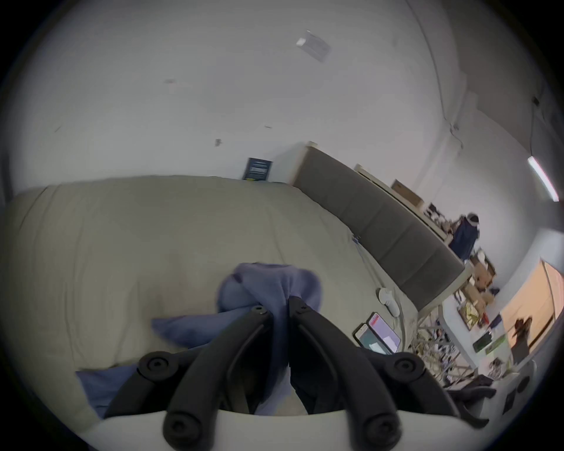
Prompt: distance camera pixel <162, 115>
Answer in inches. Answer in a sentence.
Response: The scene depth at pixel <162, 115> is 21.1in.

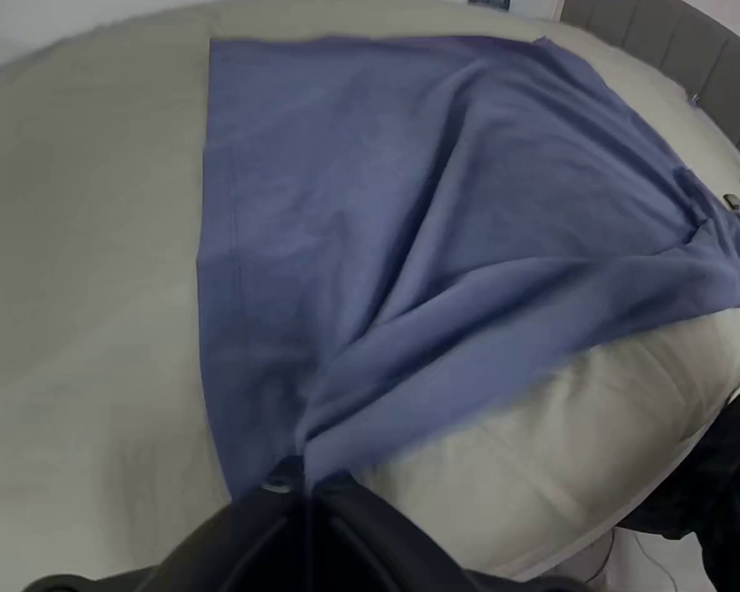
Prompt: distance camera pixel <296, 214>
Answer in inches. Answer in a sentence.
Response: The scene depth at pixel <296, 214> is 7.8in.

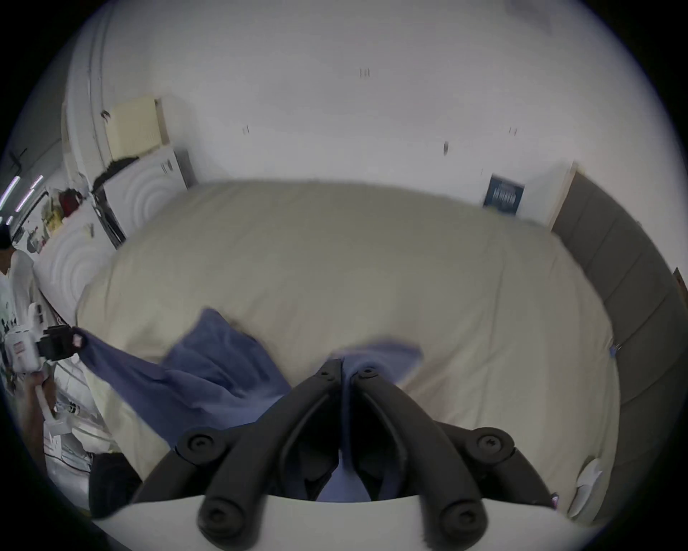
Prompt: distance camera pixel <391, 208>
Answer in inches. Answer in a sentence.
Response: The scene depth at pixel <391, 208> is 25.0in.

